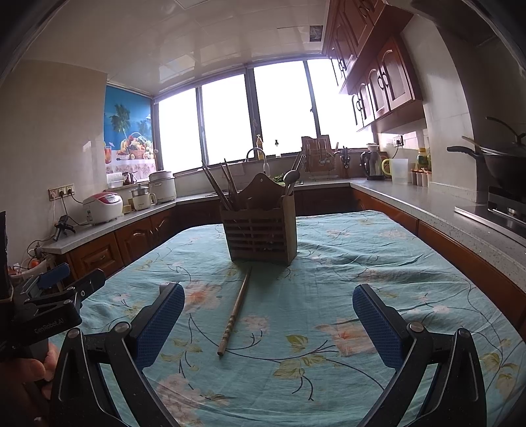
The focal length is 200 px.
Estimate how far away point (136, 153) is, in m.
1.72
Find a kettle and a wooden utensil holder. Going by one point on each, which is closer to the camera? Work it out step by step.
Kettle: at (371, 160), depth ≈ 135.4 cm
Wooden utensil holder: at (258, 235), depth ≈ 39.4 cm
Compare the depths: 39.4 < 135.4
Closer to the camera: wooden utensil holder
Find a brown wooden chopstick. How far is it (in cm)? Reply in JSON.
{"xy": [240, 298], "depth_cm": 28.7}
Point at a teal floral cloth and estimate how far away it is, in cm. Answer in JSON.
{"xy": [300, 361], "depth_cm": 16.8}
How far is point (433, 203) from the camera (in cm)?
48.1
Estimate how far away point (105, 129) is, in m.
1.24
